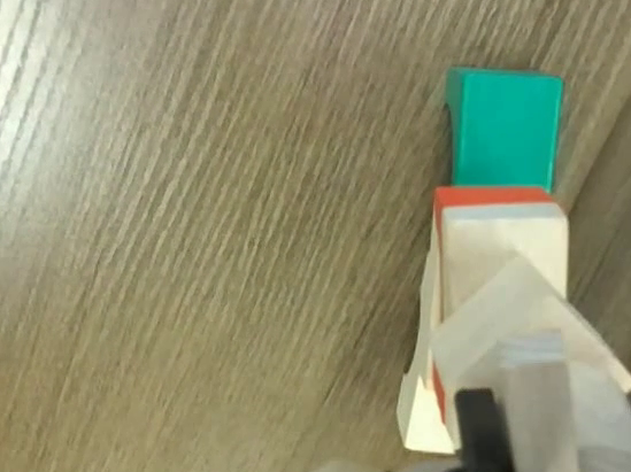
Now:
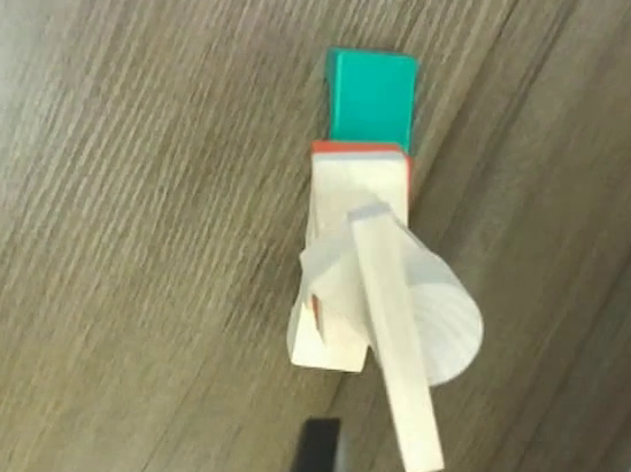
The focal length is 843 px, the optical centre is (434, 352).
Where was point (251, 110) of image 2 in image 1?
[356, 146]
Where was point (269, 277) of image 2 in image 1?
[376, 341]
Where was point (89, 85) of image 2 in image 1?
[168, 123]
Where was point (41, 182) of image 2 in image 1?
[115, 237]
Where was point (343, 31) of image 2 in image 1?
[467, 47]
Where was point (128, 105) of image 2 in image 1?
[213, 144]
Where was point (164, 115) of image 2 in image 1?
[255, 155]
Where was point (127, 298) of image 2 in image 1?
[212, 367]
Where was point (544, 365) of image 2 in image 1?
out of view
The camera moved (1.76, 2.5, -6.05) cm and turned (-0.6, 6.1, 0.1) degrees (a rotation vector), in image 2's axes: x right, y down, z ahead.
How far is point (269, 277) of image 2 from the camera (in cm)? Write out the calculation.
Match in image 1: (376, 341)
Lens distortion: small
With the camera's turn undone = (376, 341) rotated by (0.6, -6.1, -0.1) degrees = (285, 332)
Shift in y = 332 - 277 = 55 px
Pixels from centre = 332 - 352 = -20 px
Depth = (focal length · move down - pixels from centre · move ahead) / shift = (843 · 2.5 - (-20) · (-6.05)) / 55 = (2107.5 - 121) / 55 = 1986.5 / 55 = 36.1 cm
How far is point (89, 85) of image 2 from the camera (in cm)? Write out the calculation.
Match in image 1: (168, 123)
Lens distortion: small
With the camera's turn undone = (168, 123) rotated by (0.6, -6.1, -0.1) degrees = (64, 104)
Shift in x = 64 - 89 = -25 px
Pixels from centre = 64 - 434 = -370 px
Depth = (focal length · move right - pixels from centre · move ahead) / shift = (843 · 1.76 - (-370) · (-6.05)) / (-25) = (1483.68 - 2238.5) / (-25) = -754.82 / (-25) = 30.2 cm
